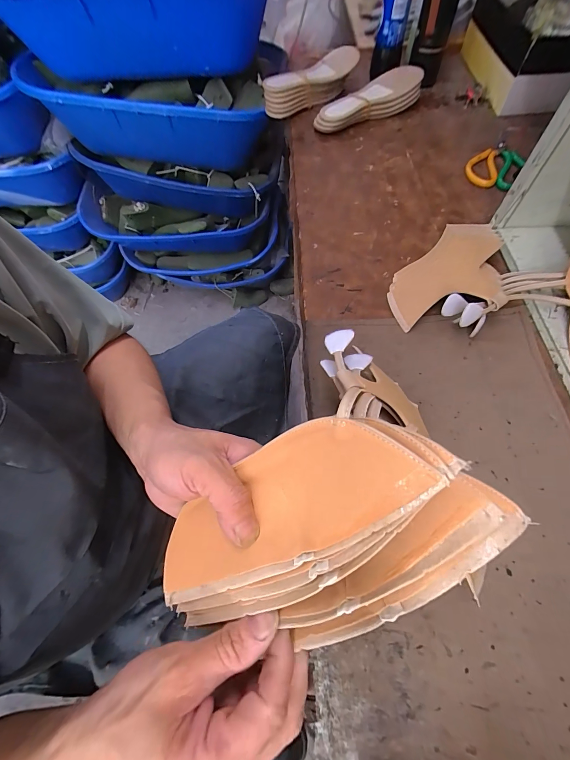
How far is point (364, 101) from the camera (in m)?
0.618
